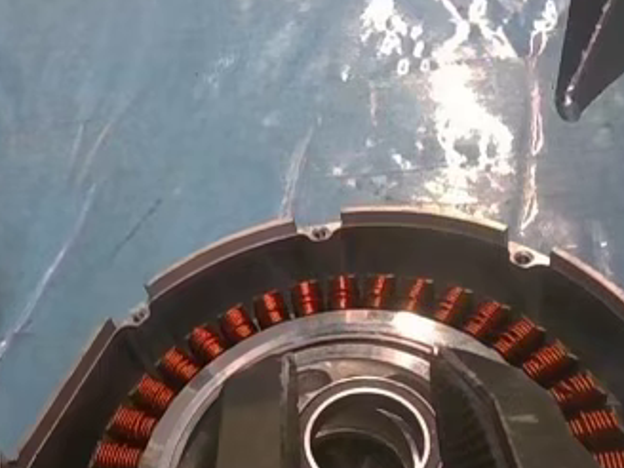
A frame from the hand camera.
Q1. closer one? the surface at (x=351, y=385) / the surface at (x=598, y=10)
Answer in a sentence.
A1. The surface at (x=351, y=385) is the nearer one.

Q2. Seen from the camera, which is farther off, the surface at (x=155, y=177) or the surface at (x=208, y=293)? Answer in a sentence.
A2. It would be the surface at (x=155, y=177).

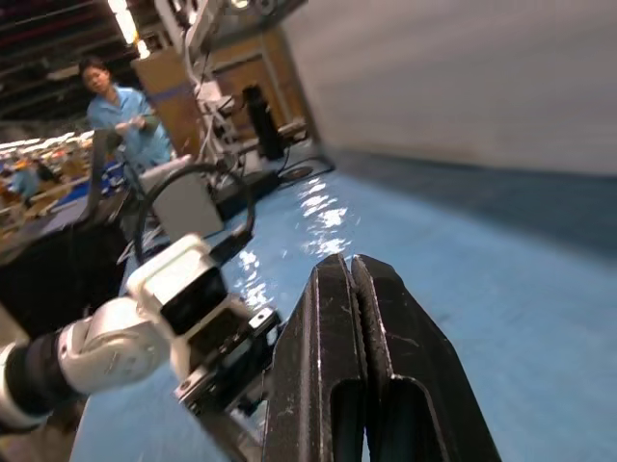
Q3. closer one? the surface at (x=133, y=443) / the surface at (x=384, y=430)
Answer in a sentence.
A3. The surface at (x=384, y=430) is the nearer one.

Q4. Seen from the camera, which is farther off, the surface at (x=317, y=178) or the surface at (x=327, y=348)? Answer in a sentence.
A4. It would be the surface at (x=317, y=178).

